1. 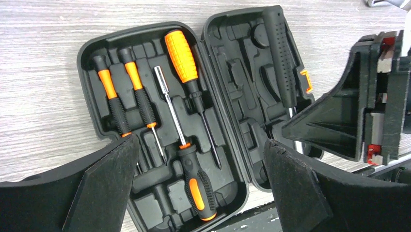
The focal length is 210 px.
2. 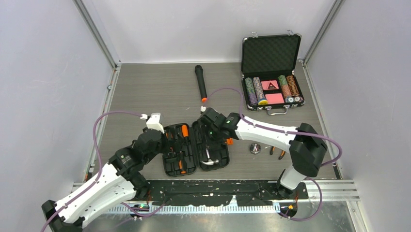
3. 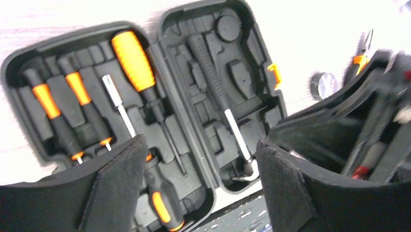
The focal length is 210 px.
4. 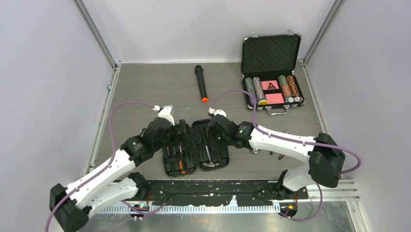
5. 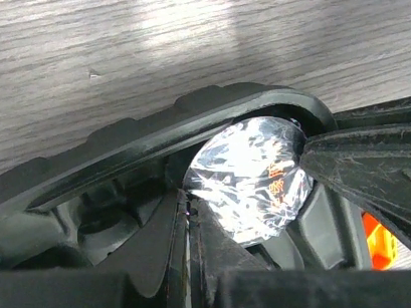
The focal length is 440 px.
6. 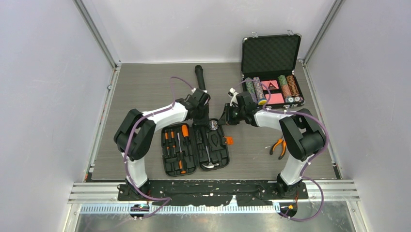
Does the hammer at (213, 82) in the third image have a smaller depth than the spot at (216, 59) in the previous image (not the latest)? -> No
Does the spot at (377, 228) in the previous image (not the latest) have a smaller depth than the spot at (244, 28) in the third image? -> Yes
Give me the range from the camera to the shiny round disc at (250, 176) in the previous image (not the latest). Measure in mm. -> 151
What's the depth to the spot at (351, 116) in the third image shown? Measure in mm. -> 157
